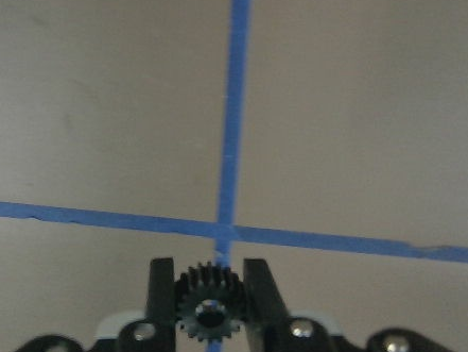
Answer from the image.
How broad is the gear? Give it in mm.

approx. 18 mm

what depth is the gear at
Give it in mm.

approx. 135 mm

